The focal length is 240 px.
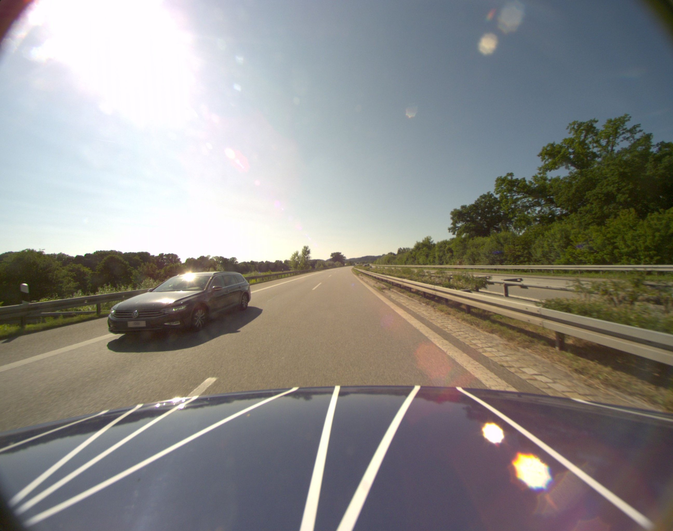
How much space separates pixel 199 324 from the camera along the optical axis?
5858mm

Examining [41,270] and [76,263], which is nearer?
[41,270]

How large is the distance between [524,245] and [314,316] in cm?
2714

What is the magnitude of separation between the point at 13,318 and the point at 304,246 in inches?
2738

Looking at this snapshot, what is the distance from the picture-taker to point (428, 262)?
166 ft

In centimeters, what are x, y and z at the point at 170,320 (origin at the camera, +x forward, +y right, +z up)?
(531, -375, -117)

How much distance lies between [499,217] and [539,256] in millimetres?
44939

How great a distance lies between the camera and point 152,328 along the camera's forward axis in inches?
199

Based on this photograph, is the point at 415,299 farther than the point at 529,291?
Yes

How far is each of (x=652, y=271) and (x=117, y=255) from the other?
97.4m

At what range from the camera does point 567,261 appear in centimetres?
1927

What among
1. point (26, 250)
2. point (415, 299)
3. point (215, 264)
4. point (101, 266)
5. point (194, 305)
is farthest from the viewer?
point (101, 266)

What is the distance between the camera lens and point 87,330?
666cm

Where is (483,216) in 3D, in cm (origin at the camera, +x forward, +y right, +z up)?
(6143, 3778, 1339)

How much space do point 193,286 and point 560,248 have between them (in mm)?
27188

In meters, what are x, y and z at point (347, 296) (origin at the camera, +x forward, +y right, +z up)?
(12.57, 0.53, -1.50)

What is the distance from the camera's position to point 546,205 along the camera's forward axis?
38071 millimetres

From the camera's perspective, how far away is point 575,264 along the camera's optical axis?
18797 millimetres

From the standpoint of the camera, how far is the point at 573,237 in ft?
64.0

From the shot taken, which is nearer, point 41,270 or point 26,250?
point 41,270

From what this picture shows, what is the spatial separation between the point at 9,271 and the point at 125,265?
25276 millimetres

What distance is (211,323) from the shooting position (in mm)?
6361

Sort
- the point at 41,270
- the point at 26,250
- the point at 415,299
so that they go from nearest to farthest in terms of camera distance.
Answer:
the point at 415,299, the point at 41,270, the point at 26,250
